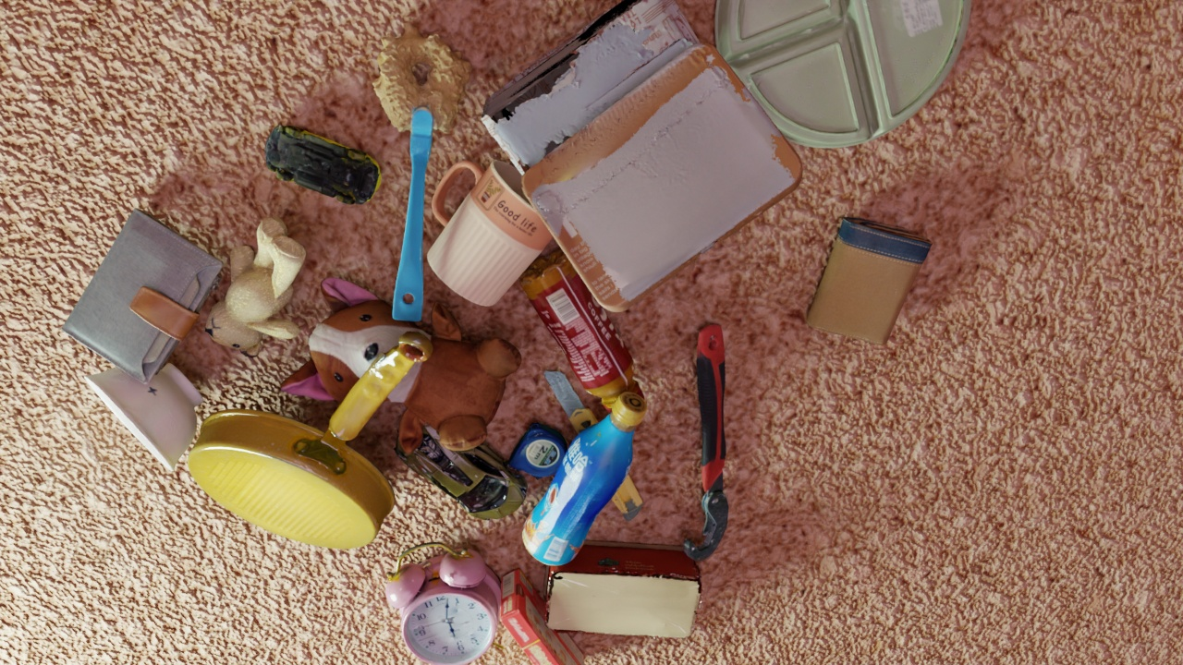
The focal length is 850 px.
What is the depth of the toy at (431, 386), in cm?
79.3
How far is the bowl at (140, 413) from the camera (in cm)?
81.1
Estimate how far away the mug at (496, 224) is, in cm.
76.7
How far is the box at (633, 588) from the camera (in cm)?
93.2
